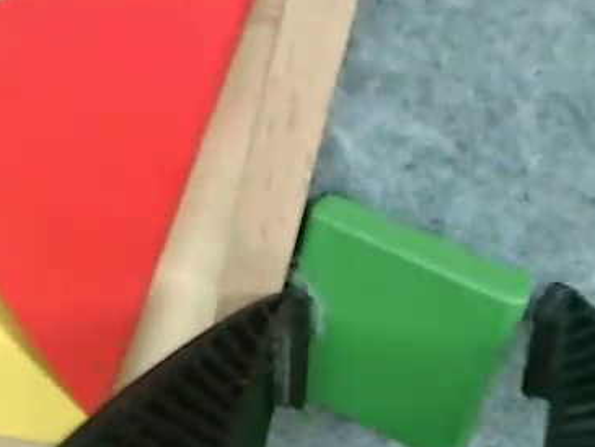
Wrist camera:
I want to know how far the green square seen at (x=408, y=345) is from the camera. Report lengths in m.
Roughly 0.116 metres
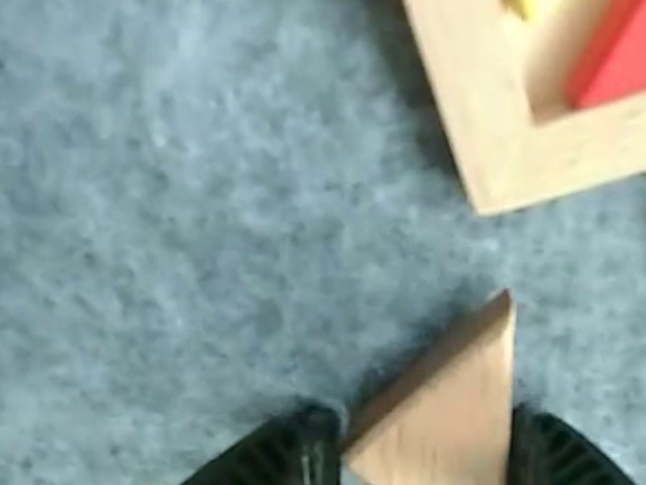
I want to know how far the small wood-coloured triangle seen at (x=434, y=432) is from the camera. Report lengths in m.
Roughly 0.102 metres
